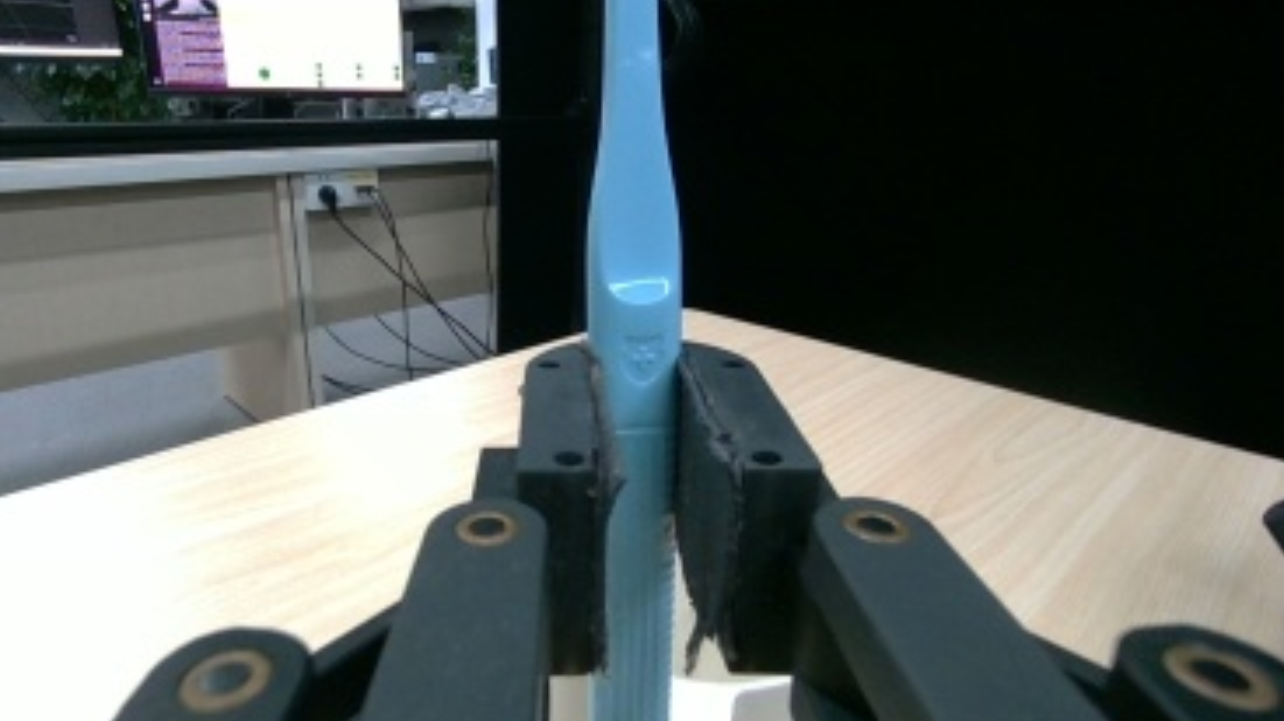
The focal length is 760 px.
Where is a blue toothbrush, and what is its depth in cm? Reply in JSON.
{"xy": [631, 271], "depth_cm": 9.5}
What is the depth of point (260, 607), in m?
0.311
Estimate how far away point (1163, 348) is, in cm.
91.2
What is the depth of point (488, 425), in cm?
48.3
